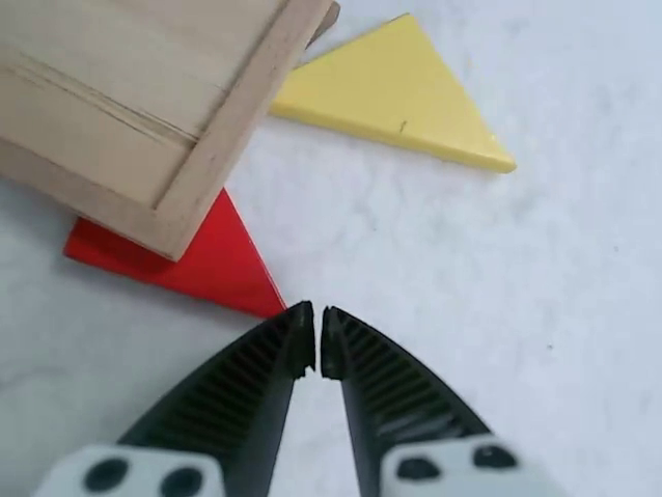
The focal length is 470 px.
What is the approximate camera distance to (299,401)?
138 millimetres

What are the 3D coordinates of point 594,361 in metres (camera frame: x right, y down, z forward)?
(0.089, 0.038, 0.156)

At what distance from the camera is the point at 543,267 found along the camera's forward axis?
15.9 cm

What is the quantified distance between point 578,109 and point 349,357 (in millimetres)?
134

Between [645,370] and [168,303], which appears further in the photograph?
[645,370]

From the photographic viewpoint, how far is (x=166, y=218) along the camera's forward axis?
137 mm

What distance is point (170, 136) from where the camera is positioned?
0.143 metres

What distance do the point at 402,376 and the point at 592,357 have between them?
9.4cm

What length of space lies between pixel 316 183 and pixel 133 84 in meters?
0.063

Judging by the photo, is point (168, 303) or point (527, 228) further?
point (527, 228)

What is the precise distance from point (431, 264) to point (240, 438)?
8.9 centimetres

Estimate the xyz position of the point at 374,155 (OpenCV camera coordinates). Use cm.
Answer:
(1.4, -3.1, 15.5)

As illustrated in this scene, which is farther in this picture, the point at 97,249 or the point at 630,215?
the point at 630,215

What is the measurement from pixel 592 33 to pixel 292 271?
0.492 ft

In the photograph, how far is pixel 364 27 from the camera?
0.163m

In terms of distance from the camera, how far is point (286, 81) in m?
0.153

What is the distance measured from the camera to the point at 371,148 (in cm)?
15.5

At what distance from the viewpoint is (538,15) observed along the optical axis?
17.7cm

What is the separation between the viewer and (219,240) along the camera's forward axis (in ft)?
0.453

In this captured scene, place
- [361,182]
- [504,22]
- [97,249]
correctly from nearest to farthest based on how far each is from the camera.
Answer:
[97,249] → [361,182] → [504,22]

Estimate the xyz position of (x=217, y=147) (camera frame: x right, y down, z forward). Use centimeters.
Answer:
(-3.5, -3.1, 14.4)

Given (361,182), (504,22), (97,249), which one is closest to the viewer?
(97,249)

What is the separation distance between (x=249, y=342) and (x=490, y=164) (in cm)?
10.3
